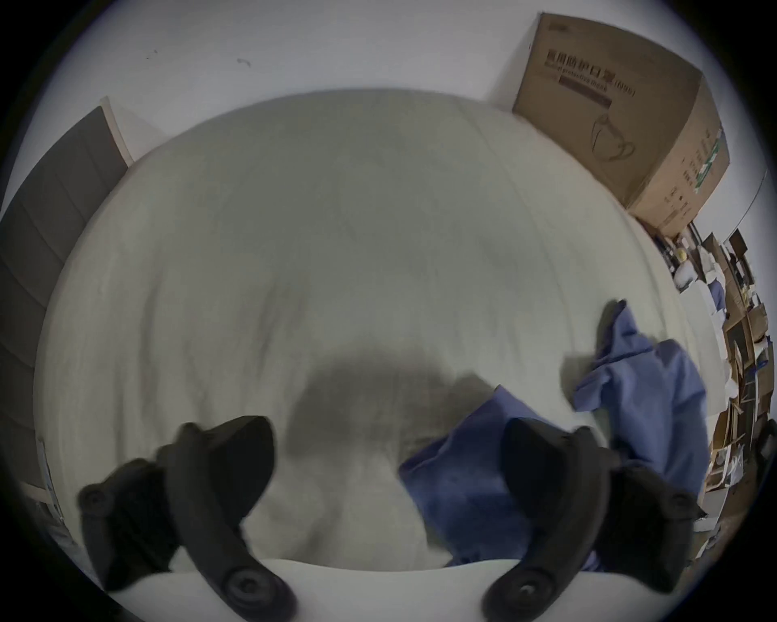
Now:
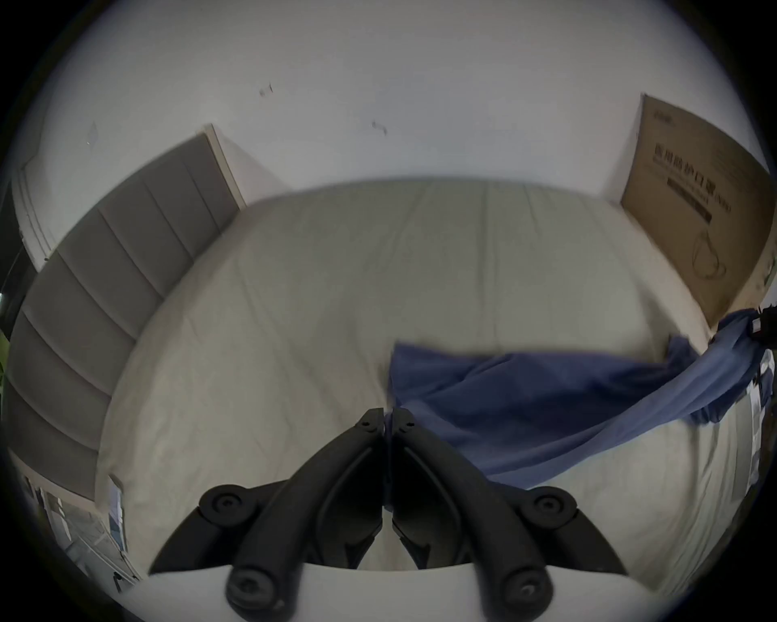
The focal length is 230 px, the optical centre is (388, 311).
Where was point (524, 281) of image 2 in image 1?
[318, 132]
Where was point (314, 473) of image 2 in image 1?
on the gripper
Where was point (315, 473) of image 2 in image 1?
on the gripper
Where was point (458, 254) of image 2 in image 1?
[265, 132]
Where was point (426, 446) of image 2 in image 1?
on the gripper
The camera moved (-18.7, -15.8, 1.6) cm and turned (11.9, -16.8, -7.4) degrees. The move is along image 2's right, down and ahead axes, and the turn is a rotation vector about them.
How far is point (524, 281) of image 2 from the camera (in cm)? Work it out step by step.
Match in image 1: (318, 132)
Lens distortion: too large to triangulate
Depth by eye: about 30.2 cm
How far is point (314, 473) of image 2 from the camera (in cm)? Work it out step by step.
Match in image 1: it moves with the camera, so can't triangulate
Depth by eye: about 5.7 cm
